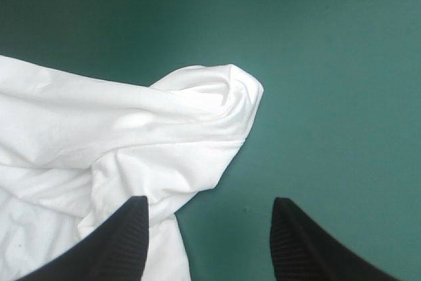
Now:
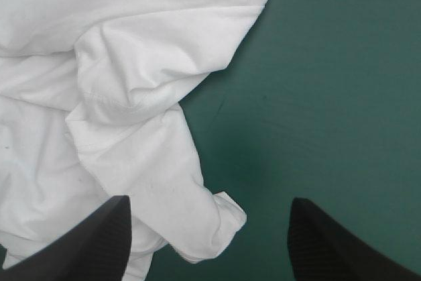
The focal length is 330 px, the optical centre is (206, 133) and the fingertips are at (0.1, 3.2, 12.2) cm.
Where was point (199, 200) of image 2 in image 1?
out of view
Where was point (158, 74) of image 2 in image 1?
[159, 192]
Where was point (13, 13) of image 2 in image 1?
[41, 134]
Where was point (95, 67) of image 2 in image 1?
[107, 184]
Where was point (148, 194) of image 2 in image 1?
out of view
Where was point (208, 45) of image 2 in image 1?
[200, 170]
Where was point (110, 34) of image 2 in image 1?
[123, 159]
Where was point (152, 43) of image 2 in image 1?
[156, 167]
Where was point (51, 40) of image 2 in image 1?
[72, 159]
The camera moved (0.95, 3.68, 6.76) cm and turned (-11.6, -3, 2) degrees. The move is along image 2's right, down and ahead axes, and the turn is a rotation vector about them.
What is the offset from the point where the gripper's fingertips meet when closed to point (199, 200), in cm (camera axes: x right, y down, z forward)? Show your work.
Same point in image 1: out of view, so can't triangulate
Depth by eye ≈ 25.0 cm
Right of the camera = (x - centre x) × depth / focal length = (199 - 206) × 25.0 / 330 = -0.5 cm
Down from the camera = (y - centre y) × depth / focal length = (200 - 133) × 25.0 / 330 = 5.1 cm
Offset = (right, down, depth) - fingertips = (-0.5, 5.1, 25.0) - (0.1, 3.2, 12.2) = (-0.6, 1.9, 12.8) cm
Between the fingers? no
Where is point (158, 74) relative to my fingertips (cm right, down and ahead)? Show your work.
Same point in image 1: (159, 192)
Lens distortion: small
Corrected for the turn = (159, 192) rotated by (11.6, 3, -2) degrees = (178, 126)
Shift in y = 126 - 74 = 52 px
Pixels from centre = 126 - 133 = -7 px
Depth = (focal length × move down - pixels from centre × move ahead) / shift = (330 × 3.68 - (-7) × 6.76) / 52 = (1214.4 - (-47.32)) / 52 = 1261.72 / 52 = 24.3 cm
Right of the camera = (x - centre x) × depth / focal length = (158 - 206) × 24.3 / 330 = -3.5 cm
Down from the camera = (y - centre y) × depth / focal length = (74 - 133) × 24.3 / 330 = -4.3 cm
Offset = (right, down, depth) - fingertips = (-3.5, -4.3, 24.3) - (0.1, 3.2, 12.2) = (-3.6, -7.5, 12.1) cm
Between the fingers? no
